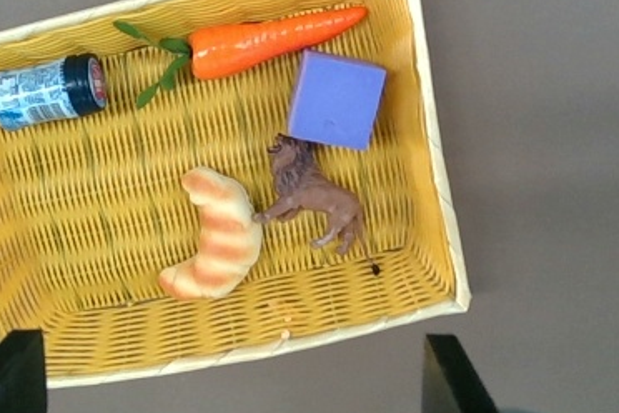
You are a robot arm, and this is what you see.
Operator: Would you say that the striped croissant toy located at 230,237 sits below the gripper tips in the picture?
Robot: No.
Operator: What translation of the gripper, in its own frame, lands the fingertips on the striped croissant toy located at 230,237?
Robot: Shift 2.9 centimetres to the left, 8.0 centimetres down and 34.8 centimetres forward.
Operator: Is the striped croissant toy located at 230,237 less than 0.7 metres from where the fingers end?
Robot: yes
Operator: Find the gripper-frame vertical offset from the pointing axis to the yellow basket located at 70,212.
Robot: The TCP, moving up or down in gripper coordinates to center on the yellow basket located at 70,212, needs to go 7.0 centimetres down.
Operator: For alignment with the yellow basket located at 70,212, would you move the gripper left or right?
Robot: It's left for the yellow basket located at 70,212.
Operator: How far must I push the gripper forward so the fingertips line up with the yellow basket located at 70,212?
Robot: 38.7 centimetres ahead.
